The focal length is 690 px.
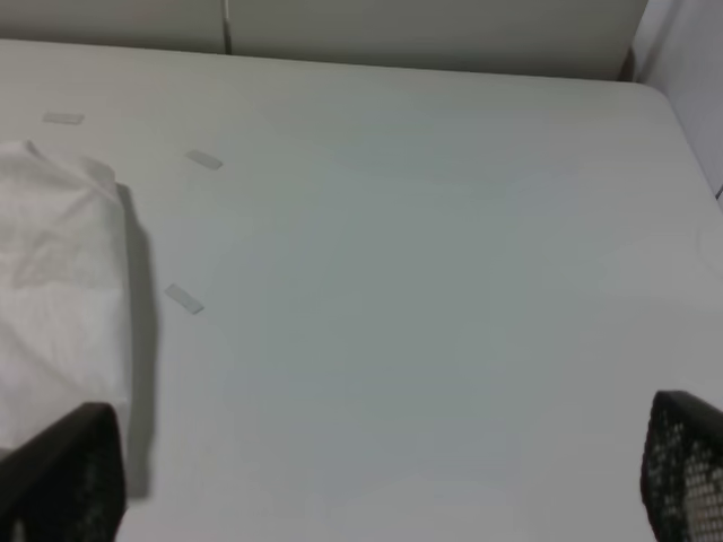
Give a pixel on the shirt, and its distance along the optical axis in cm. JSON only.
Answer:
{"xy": [57, 282], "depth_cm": 45.6}

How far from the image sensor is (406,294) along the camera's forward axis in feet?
1.586

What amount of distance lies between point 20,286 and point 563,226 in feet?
1.303

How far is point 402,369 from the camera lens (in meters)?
0.436

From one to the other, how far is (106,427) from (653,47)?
757 mm

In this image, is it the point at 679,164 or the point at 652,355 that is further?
the point at 679,164

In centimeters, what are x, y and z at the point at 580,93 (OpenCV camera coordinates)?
(21.6, -17.9, 69.5)

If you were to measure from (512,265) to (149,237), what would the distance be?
0.875 ft

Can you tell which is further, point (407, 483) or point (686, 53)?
point (686, 53)

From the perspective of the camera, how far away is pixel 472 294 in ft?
1.603

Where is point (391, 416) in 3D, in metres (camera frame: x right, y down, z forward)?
(0.016, 0.086, 0.411)

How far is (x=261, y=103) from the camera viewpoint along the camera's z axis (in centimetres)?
63.4

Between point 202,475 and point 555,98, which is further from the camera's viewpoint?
point 555,98

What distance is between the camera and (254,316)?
45.8 cm

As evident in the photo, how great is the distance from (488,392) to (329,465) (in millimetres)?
111

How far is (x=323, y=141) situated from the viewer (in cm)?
60.3

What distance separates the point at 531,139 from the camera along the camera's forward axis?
0.631 metres

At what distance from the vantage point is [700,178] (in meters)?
0.612
